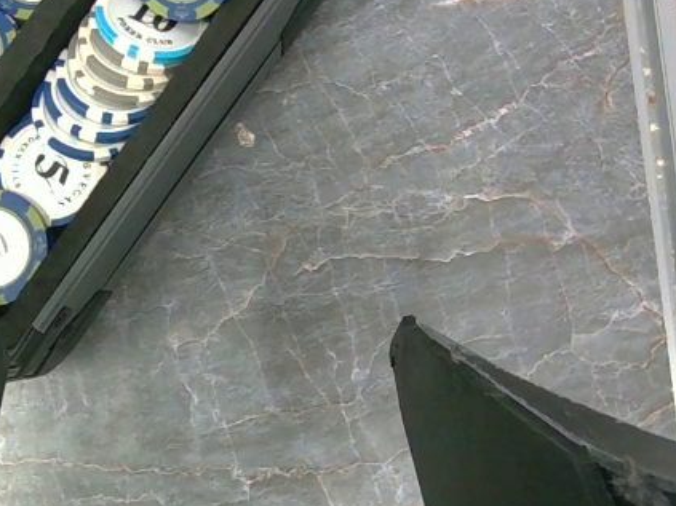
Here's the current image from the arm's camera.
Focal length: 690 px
Identify the one closer to the camera: the spot at pixel <544, 203> or the spot at pixel <147, 193>. -> spot at pixel <147, 193>
the depth at the case at <187, 155>? In centimeters, please. Leave out the unit. -> 23.5
Which is at less depth: the spot at pixel <7, 294> or the spot at pixel <385, 425>? -> spot at pixel <7, 294>
Give me the direct distance from the spot at pixel <510, 213> to the case at <187, 155>. In centimeters, please. Leave out the unit. -> 12.4
How far is the spot at pixel <659, 312> to the spot at pixel <251, 149>? In centimeters, please. Leave out the unit. -> 16.2
What's the depth of the spot at pixel <510, 213> in this frame? In centimeters, please. Leave out the unit. -> 27.8
I need to know: is the spot at pixel <659, 312> over 42 cm from the camera? Yes or no? -> no
